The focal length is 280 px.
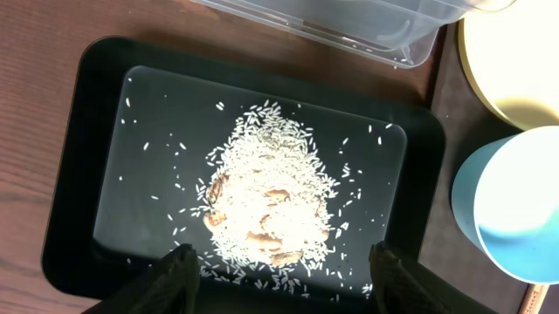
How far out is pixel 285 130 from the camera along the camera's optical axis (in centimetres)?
24.1

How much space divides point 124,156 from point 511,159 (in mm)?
333

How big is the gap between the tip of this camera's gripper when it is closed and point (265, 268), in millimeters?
163

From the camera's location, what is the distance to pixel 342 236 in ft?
0.81

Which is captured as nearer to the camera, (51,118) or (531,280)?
(531,280)

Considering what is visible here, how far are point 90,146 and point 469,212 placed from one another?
0.30 m

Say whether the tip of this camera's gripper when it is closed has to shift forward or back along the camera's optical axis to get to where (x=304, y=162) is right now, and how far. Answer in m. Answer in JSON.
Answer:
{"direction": "forward", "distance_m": 0.147}

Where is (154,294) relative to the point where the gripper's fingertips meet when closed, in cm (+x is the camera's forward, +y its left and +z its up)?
(-2.2, 3.2, -0.2)

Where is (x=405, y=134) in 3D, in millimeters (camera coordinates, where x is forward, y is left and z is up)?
(247, -108, 20)

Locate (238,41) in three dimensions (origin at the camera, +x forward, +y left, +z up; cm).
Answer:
(23.8, 3.7, 9.8)

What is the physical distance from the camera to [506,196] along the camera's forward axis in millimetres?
253

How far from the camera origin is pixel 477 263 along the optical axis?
0.26 meters

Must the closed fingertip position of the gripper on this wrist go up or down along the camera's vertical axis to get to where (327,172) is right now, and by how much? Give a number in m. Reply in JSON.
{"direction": "up", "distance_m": 0.021}

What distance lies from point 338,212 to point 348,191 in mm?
20

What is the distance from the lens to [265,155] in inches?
9.41

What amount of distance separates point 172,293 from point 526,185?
303 millimetres

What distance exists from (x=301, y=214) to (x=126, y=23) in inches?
8.53

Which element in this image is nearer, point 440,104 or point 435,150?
point 435,150

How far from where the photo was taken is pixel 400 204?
9.68 inches

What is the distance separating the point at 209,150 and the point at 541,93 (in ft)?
0.98

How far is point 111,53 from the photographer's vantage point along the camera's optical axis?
0.21 metres

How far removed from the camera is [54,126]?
0.23 metres

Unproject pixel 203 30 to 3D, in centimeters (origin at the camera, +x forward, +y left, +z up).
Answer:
(23.6, 6.6, 10.6)

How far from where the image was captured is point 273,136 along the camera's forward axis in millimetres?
240
